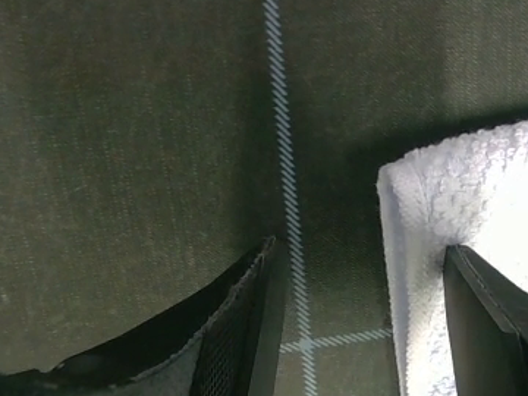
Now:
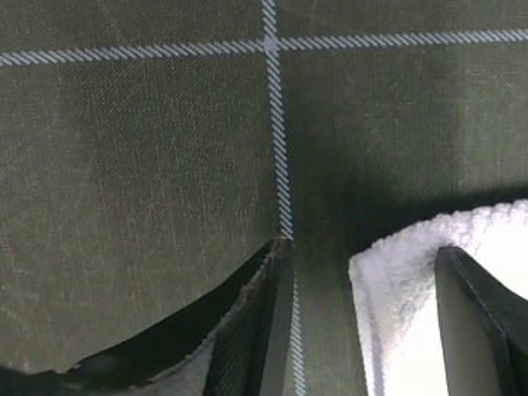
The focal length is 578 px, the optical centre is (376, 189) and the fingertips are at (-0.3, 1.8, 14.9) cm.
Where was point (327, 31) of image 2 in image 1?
out of view
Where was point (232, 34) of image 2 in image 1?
out of view
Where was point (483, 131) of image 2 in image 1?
[492, 28]
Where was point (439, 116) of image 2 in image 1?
[445, 12]
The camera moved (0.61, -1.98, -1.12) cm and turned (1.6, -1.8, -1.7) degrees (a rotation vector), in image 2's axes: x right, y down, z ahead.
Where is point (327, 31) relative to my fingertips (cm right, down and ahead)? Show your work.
Match in image 1: out of view, so can't triangulate
Depth ≈ 14.4 cm
Right of the camera = (x - centre x) · depth / focal length = (327 - 376) · 14.4 / 578 = -1.2 cm
Down from the camera = (y - centre y) · depth / focal length = (31 - 189) · 14.4 / 578 = -3.9 cm
Offset = (right, down, depth) - fingertips = (-1.2, -3.9, 14.4) - (-0.3, 1.8, 14.9) = (-0.9, -5.7, -0.5) cm
Would the fingertips close on that exact spot? no
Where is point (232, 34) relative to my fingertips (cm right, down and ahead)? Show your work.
Match in image 1: out of view, so can't triangulate
Depth ≈ 14.1 cm
Right of the camera = (x - centre x) · depth / focal length = (232 - 376) · 14.1 / 578 = -3.5 cm
Down from the camera = (y - centre y) · depth / focal length = (34 - 189) · 14.1 / 578 = -3.8 cm
Offset = (right, down, depth) - fingertips = (-3.5, -3.8, 14.1) - (-0.3, 1.8, 14.9) = (-3.2, -5.6, -0.8) cm
Would the fingertips close on that exact spot? no
